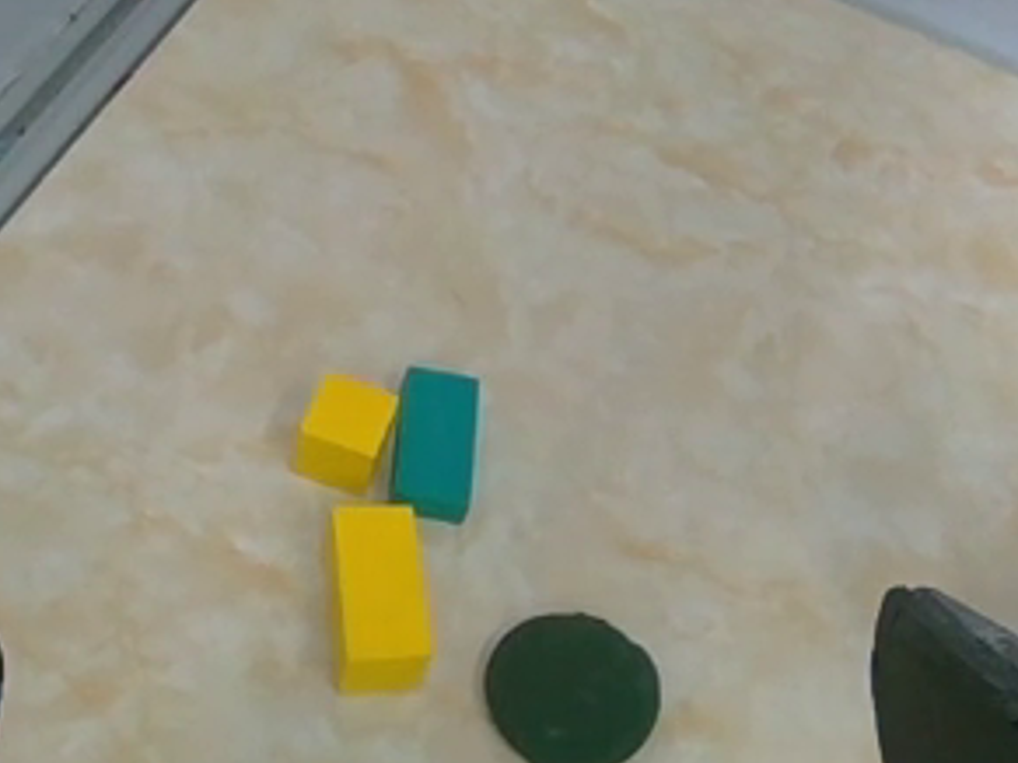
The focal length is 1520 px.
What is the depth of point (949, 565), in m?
0.510
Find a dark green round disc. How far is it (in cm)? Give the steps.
Position in the image: (568, 677)
Edges: (512, 633), (631, 752)
Apparent span = √((631 - 512)² + (752 - 633)²) = 168 px
Physical span ≈ 4.9 cm
Depth = focal length · physical span / apparent span = 1520 · 4.9 / 168 = 44.3 cm
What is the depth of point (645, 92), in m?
0.613
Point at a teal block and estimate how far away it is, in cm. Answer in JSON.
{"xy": [435, 446], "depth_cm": 48.5}
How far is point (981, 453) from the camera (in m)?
0.539
